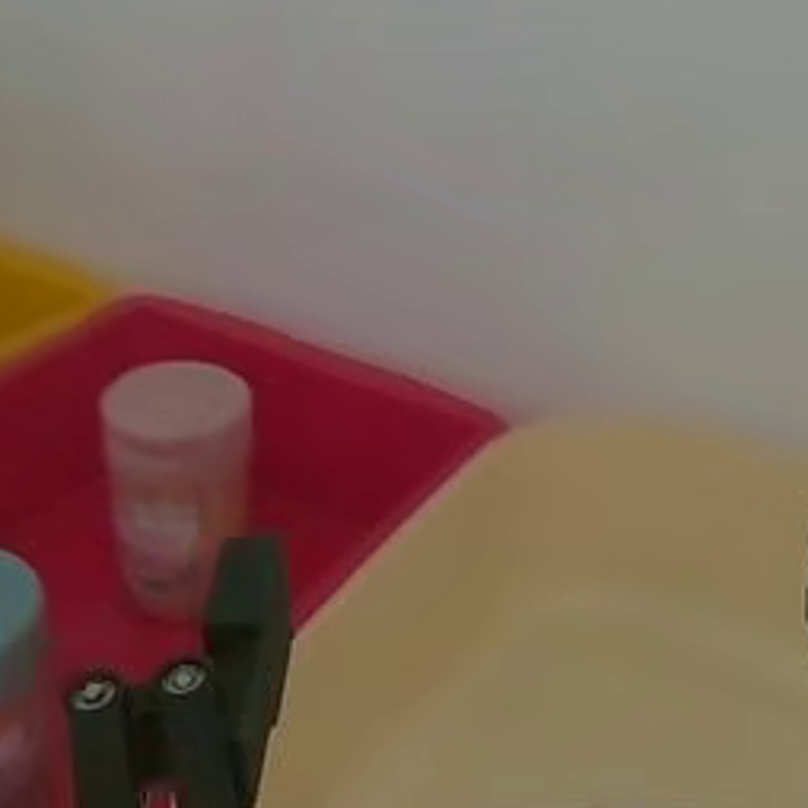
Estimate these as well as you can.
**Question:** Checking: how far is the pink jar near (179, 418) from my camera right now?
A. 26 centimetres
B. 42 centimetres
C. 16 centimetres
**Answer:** B. 42 centimetres

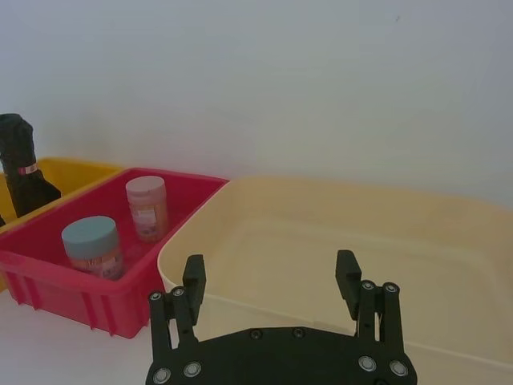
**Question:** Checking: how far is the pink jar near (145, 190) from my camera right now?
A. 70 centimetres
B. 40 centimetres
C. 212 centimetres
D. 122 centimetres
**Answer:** B. 40 centimetres

